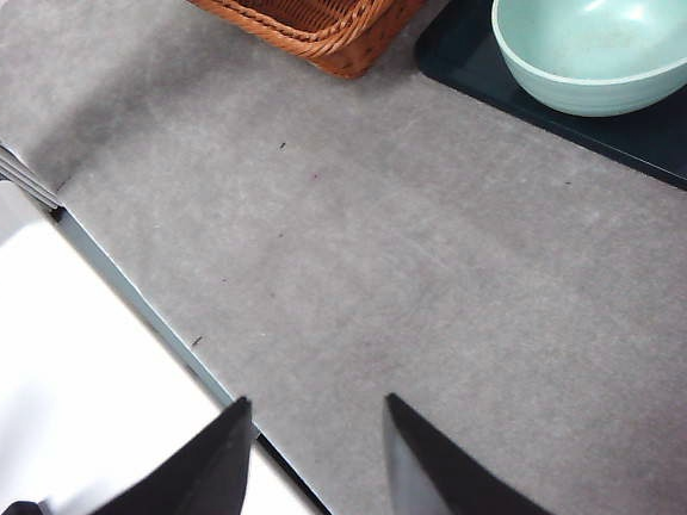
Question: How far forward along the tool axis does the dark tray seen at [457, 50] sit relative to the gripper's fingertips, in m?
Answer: Roughly 0.300 metres.

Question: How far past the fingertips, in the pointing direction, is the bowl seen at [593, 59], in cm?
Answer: 25.3 centimetres from the fingertips.

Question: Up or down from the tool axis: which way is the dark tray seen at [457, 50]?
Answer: Move up.

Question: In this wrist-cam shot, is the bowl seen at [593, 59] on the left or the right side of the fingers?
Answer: My answer: right.

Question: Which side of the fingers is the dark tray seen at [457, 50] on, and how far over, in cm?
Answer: Approximately 9.8 centimetres right.

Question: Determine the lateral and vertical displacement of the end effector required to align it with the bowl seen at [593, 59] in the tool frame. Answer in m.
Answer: Go 0.170 metres right and 0.081 metres up.

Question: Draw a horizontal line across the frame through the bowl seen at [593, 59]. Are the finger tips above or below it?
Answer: In the frame, the finger tips are below the bowl seen at [593, 59].

